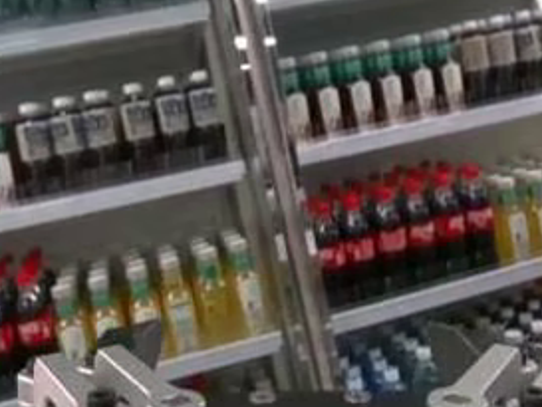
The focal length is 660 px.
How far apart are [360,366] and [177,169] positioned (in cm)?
62.4

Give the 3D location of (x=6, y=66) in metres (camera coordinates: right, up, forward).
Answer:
(-0.574, 0.298, 1.396)

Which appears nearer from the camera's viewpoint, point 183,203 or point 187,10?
point 187,10

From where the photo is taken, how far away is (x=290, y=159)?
4.126 feet

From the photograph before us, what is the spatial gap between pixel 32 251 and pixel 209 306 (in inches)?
17.37

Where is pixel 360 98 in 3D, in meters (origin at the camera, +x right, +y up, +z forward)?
(0.193, 0.228, 1.414)

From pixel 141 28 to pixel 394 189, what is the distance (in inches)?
25.66

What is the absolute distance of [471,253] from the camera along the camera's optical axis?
1.48 meters

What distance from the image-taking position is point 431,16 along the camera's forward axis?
175.9 centimetres

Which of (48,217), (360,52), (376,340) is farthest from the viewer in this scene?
(376,340)

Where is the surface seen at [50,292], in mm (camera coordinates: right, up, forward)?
(-438, -176, 1300)

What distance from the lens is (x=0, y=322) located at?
1255 millimetres

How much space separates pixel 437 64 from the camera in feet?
4.79

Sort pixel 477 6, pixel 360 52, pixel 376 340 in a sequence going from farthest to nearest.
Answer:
pixel 477 6 > pixel 376 340 > pixel 360 52

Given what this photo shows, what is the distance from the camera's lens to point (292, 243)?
1255 millimetres

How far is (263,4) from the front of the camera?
122.9cm

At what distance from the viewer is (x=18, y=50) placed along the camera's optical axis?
1.25m

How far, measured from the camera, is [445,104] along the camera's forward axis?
147.4cm

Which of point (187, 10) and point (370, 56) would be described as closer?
point (187, 10)

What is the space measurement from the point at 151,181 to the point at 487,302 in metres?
0.94

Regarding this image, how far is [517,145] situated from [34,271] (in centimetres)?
131.5

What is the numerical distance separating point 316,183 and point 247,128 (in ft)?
1.39
